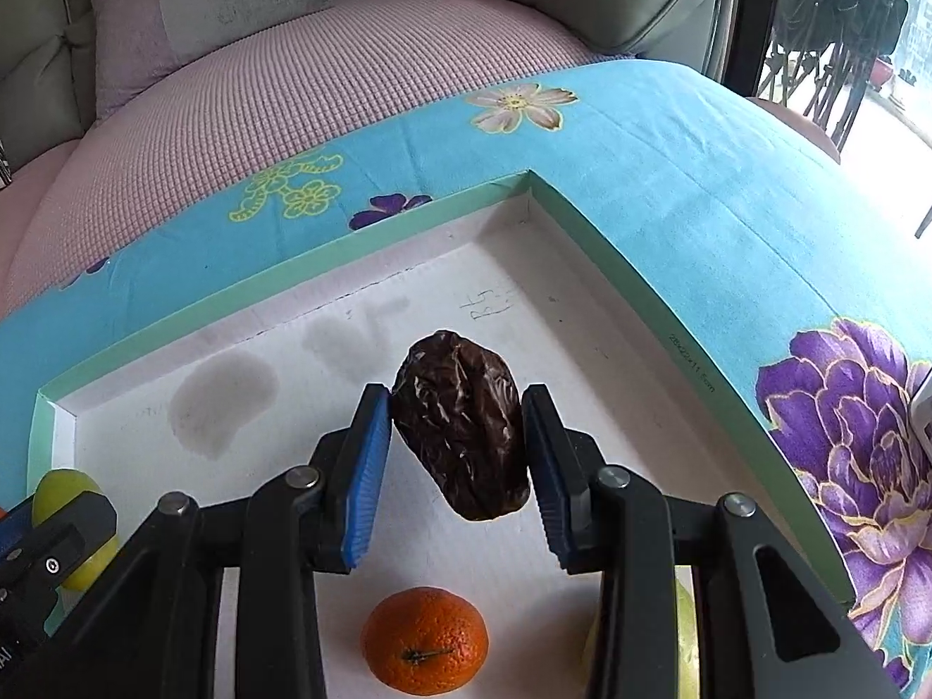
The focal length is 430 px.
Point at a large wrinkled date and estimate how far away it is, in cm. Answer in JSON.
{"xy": [455, 400], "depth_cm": 10.7}
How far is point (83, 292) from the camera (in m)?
0.232
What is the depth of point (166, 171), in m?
0.314
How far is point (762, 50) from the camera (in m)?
0.625
